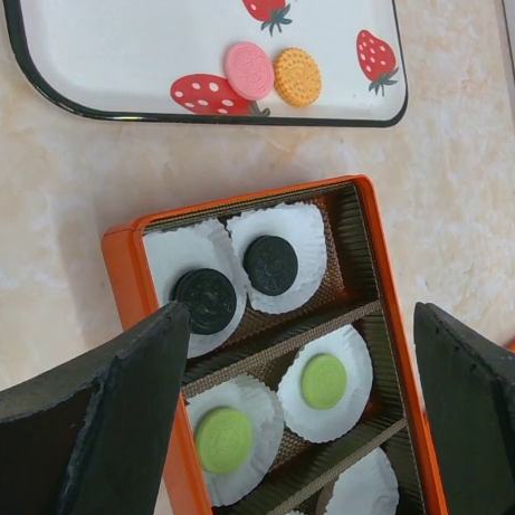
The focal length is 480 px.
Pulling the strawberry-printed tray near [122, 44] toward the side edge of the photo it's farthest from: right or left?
right

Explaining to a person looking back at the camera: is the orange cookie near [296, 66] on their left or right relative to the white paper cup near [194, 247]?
left

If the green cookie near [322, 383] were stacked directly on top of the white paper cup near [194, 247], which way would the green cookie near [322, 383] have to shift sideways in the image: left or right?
left

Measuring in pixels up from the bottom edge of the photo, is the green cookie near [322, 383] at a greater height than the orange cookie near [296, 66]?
no

